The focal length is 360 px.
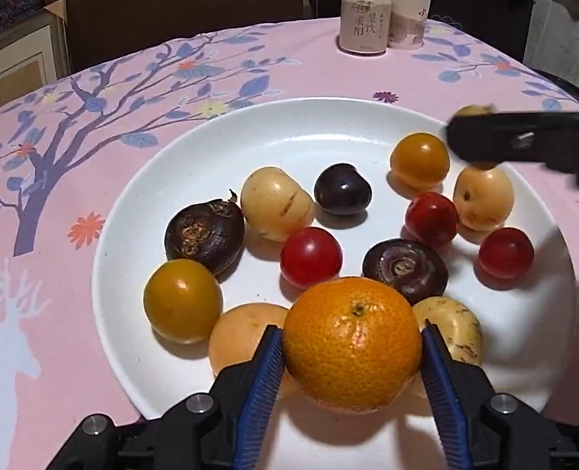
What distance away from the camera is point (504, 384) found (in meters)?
0.133

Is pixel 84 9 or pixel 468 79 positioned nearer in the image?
pixel 468 79

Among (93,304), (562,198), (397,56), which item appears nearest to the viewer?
(93,304)

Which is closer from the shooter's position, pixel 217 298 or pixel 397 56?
pixel 217 298

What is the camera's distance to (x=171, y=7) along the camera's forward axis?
1.001m

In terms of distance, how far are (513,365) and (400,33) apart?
0.455 metres

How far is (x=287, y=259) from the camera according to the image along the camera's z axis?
0.560ft

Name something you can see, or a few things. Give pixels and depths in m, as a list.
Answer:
- paper cup (409, 18): 0.410 m
- mandarin orange (352, 344): 0.100 m
- drink can (365, 20): 0.393 m
- white plate (167, 188): 0.220 m

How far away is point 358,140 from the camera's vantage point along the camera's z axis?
262 millimetres

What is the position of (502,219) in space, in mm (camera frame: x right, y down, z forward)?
(124, -10, 186)

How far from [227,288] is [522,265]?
15.8 cm

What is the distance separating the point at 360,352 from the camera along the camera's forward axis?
0.324ft

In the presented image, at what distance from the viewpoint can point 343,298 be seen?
0.110 metres

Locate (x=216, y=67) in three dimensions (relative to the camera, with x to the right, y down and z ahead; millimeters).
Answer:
(-96, -205, 411)

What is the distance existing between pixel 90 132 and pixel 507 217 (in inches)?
15.00

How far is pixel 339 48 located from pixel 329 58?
5.0 cm

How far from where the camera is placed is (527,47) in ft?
4.293

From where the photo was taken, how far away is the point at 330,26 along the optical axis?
0.508 m
